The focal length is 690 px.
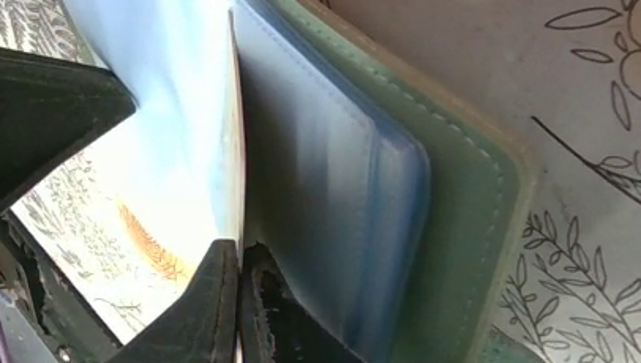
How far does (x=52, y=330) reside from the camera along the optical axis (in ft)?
1.397

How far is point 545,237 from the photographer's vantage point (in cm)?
12.3

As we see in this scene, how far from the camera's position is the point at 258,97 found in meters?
0.145

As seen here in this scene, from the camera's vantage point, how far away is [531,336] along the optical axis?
0.448ft

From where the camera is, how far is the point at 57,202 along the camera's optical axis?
30.9 cm

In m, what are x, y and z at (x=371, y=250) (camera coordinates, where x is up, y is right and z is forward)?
(-0.013, 0.009, 0.134)

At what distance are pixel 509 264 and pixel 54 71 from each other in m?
0.127

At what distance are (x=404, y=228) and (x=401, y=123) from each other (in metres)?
0.019

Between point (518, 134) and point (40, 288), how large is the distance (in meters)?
0.359

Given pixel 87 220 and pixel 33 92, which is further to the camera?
pixel 87 220

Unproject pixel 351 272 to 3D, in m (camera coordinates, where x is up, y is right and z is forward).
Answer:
(-0.018, 0.006, 0.140)

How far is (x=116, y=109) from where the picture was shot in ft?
0.633

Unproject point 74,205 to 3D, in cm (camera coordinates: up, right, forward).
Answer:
(-1.1, -11.0, 29.5)

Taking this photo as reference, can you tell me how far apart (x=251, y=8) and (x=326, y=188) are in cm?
3.9

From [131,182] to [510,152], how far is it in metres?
0.153

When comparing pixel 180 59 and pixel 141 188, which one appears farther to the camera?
pixel 141 188

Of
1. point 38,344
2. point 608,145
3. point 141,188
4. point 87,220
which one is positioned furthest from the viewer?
point 38,344

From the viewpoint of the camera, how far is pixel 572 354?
131 millimetres

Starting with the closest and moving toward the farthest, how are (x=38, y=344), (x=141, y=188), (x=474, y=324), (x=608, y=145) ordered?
(x=608, y=145) < (x=474, y=324) < (x=141, y=188) < (x=38, y=344)

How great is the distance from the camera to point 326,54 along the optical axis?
13.0cm

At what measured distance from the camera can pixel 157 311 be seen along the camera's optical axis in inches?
11.00

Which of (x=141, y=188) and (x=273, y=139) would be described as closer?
(x=273, y=139)

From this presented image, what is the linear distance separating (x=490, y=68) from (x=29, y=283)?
35.9 centimetres
